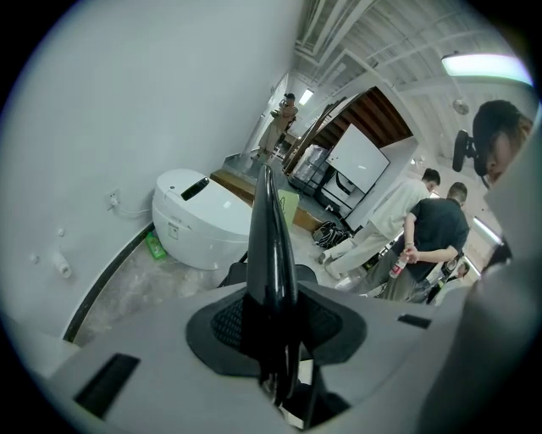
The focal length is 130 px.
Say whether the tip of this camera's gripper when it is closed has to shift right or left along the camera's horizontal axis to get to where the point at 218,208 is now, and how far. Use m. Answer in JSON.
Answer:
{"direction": "left", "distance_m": 0.304}

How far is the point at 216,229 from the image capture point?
0.580 m

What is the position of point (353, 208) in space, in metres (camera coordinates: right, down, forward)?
(1.880, -0.239, 2.674)

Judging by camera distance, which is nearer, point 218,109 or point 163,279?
point 163,279

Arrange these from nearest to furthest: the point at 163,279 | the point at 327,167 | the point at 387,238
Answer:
1. the point at 163,279
2. the point at 387,238
3. the point at 327,167

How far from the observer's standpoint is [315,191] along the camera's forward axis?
3045 mm

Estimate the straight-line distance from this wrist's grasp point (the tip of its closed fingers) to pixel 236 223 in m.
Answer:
0.605

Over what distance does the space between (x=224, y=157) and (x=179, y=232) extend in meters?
1.577

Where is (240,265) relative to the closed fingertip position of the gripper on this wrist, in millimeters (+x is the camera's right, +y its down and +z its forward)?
(-171, 186, 504)

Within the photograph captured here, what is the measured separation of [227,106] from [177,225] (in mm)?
1191

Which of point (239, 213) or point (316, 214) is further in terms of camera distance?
point (316, 214)

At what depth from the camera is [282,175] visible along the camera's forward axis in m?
3.449

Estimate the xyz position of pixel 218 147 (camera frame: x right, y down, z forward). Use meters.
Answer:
(-0.646, -0.851, 1.345)

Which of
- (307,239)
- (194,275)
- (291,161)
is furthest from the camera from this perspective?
(291,161)

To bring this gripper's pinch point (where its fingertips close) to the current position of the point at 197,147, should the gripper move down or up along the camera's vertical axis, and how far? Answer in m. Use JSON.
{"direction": "up", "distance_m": 0.672}

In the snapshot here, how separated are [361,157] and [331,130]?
1106 millimetres

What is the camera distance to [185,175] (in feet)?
2.178

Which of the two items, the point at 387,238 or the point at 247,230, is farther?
the point at 387,238

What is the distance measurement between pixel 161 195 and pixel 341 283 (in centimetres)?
210.5

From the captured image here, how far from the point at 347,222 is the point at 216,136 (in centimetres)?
297.0

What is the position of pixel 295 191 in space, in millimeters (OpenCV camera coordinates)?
(521, -601, 2759)

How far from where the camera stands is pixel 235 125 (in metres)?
1.416

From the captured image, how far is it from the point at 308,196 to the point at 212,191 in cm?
251.7

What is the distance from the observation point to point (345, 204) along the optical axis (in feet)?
9.274

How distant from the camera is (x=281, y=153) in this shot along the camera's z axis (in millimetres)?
5468

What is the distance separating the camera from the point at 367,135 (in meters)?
2.188

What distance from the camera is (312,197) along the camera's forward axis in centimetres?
305.4
